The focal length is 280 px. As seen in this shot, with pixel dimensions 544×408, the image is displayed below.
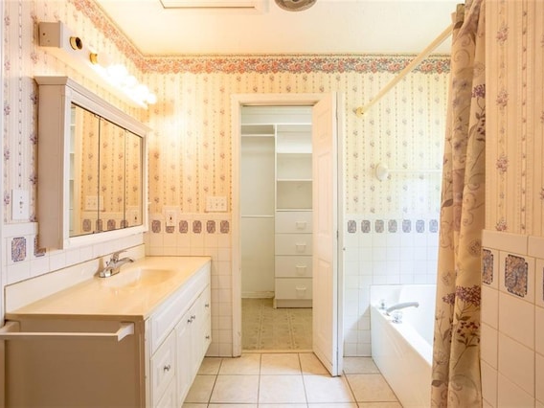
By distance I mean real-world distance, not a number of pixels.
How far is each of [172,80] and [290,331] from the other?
258 cm

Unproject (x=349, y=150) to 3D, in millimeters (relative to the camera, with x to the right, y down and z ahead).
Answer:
(655, -451, 2369)

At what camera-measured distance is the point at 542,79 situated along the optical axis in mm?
675

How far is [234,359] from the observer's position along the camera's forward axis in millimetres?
2287

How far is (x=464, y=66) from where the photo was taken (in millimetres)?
1002

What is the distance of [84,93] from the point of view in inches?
55.4

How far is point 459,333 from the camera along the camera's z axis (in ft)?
3.11

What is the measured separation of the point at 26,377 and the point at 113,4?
2069 mm

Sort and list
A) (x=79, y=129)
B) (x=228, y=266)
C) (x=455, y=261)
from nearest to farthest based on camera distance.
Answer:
(x=455, y=261), (x=79, y=129), (x=228, y=266)

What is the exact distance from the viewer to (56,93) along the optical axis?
50.4 inches

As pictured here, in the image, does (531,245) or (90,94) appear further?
(90,94)

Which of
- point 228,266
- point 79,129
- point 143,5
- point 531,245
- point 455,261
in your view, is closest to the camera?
point 531,245

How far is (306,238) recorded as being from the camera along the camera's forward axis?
340cm

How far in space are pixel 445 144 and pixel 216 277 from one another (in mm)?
1880

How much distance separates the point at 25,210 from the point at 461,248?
1.74 m

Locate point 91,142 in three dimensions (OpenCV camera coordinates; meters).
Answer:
(-0.99, -0.34, 1.54)

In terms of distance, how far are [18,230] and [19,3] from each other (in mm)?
967

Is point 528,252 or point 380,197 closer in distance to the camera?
point 528,252

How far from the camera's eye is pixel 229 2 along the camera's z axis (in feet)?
5.68

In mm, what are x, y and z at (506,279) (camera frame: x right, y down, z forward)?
(635, 204, 756)

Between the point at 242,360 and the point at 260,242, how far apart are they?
1.69 metres

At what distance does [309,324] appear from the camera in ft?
9.80

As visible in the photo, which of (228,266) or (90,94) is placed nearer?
(90,94)
